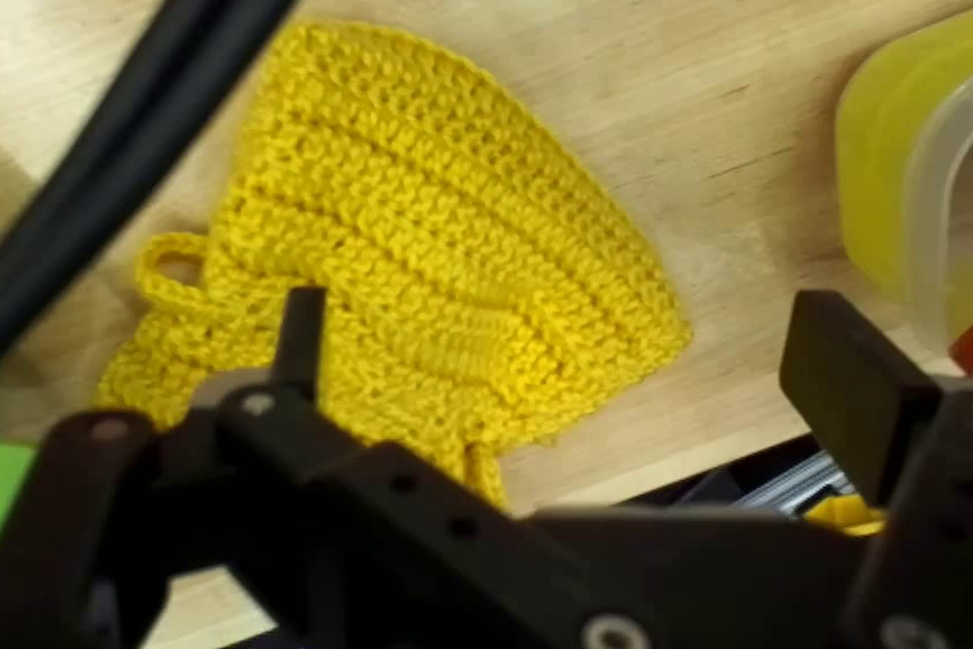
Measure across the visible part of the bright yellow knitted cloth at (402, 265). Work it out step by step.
Real size ≈ 16.6 cm
Edge pixels: (218, 209), (680, 349)
Size in the image = √((680 − 218)² + (349 − 209)²) = 483 px
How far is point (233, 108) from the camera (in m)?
0.272
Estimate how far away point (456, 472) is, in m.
0.312
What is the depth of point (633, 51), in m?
0.287
